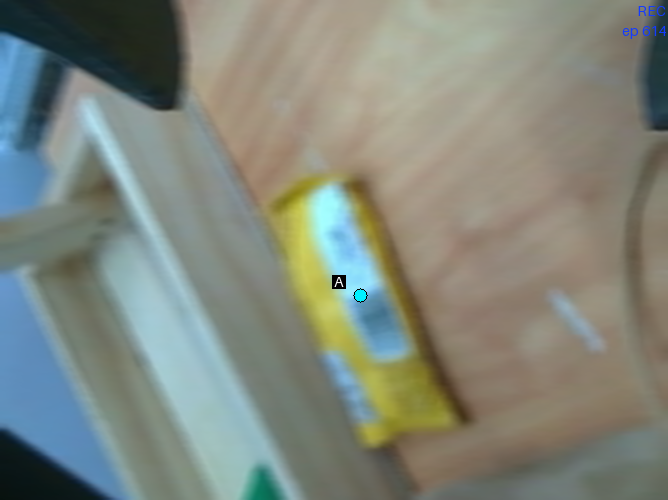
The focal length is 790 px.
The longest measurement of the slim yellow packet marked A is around 12 cm.
